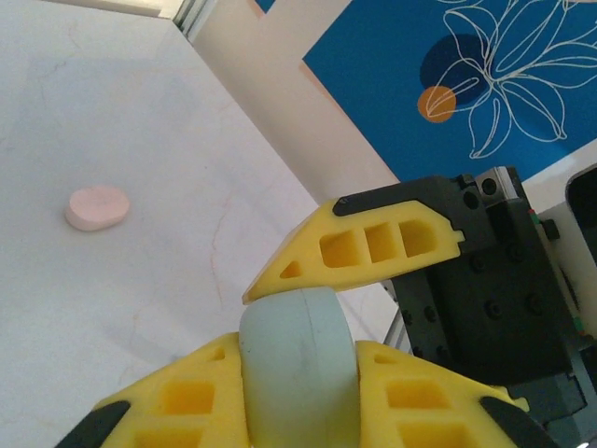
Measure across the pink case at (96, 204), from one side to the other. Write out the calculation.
True span ≈ 4.4 cm
Edges: (94, 187), (100, 229)
Span in the image = sqrt((100 - 94)^2 + (229 - 187)^2) = 42 px
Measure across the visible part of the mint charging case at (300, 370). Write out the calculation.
True span ≈ 2.5 cm
Edges: (242, 377), (356, 365)
Span in the image = sqrt((356 - 242)^2 + (377 - 365)^2) = 115 px
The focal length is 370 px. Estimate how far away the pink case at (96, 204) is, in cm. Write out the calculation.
Distance from the camera = focal length * true span / span in the image = 370 * 4.4 / 42 = 38.8 cm
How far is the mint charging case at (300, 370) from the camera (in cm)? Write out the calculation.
Distance from the camera = focal length * true span / span in the image = 370 * 2.5 / 115 = 8.0 cm
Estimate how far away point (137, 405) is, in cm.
6.7
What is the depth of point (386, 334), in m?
0.625
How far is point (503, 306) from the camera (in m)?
0.119
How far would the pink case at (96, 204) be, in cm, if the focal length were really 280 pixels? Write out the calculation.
Distance from the camera = focal length * true span / span in the image = 280 * 4.4 / 42 = 29.3 cm
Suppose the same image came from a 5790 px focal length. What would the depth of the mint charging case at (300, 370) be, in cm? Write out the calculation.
Distance from the camera = focal length * true span / span in the image = 5790 * 2.5 / 115 = 125.9 cm
